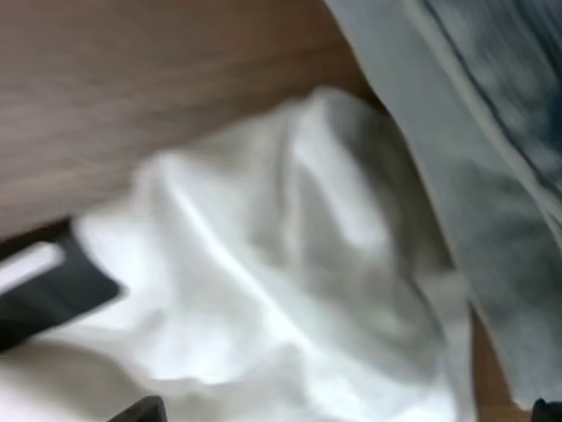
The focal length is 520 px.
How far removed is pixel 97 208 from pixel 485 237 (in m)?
0.137

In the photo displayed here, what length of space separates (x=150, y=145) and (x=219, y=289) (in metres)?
0.055

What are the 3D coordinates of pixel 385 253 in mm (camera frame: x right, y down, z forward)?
(30, 12, 147)

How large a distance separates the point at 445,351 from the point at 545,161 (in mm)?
90

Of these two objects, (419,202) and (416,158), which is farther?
(419,202)

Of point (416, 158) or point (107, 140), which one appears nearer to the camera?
point (416, 158)

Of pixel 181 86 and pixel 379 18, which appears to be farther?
pixel 181 86

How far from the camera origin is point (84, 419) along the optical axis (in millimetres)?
182

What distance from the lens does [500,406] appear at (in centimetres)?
16.6

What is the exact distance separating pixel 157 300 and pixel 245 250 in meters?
0.039

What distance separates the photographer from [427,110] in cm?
11.6

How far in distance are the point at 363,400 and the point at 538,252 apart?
0.247 feet

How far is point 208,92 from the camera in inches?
6.76

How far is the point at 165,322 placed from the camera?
0.172 meters

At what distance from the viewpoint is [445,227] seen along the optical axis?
0.112 metres

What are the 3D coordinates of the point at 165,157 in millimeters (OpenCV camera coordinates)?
(-34, -16, 164)

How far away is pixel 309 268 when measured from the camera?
0.151 metres

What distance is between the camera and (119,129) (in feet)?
0.601

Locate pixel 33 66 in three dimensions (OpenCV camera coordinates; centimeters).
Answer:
(-8.0, -4.7, 18.7)

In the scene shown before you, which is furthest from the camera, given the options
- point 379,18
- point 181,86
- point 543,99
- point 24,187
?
point 24,187

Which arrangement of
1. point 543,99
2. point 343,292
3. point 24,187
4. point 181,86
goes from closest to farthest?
point 543,99
point 343,292
point 181,86
point 24,187

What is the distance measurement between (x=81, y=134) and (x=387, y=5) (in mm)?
117

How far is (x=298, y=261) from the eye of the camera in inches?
5.97
